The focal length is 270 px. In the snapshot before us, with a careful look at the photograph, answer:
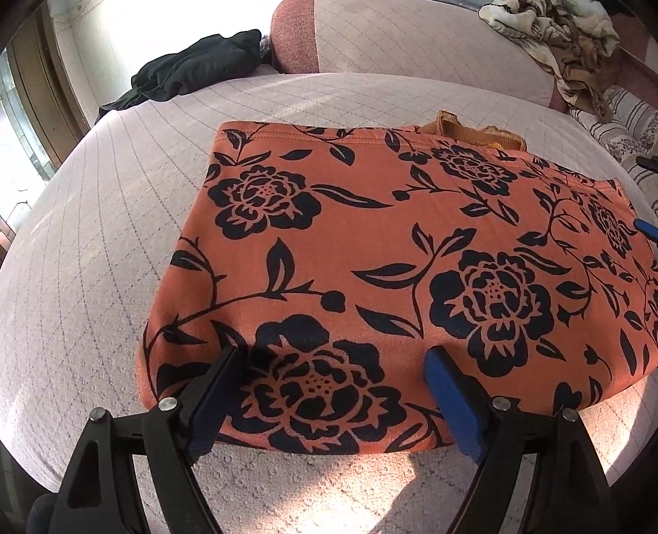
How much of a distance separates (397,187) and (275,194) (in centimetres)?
7.9

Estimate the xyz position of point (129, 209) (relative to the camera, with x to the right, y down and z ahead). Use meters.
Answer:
(-0.194, -0.058, 0.203)

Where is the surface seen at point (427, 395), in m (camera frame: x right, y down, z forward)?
(0.040, 0.053, 0.095)

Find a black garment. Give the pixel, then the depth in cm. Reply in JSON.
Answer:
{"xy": [193, 68], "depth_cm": 34.9}

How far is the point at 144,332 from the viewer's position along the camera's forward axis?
4.01 inches

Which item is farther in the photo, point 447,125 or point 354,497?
point 447,125

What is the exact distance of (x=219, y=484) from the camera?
3.51 inches

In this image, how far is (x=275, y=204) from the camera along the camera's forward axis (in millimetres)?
158

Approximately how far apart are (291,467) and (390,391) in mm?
60

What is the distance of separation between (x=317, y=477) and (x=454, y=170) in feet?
0.724

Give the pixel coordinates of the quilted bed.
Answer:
[92, 238]

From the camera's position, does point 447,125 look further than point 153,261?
Yes

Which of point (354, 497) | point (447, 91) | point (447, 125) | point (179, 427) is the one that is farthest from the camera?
point (447, 91)

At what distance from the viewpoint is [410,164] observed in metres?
0.188

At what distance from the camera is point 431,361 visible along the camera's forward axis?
98mm

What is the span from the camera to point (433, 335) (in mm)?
109

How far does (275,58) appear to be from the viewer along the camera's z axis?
1.465ft

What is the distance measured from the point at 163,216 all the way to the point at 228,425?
0.179m

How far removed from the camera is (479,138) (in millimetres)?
233
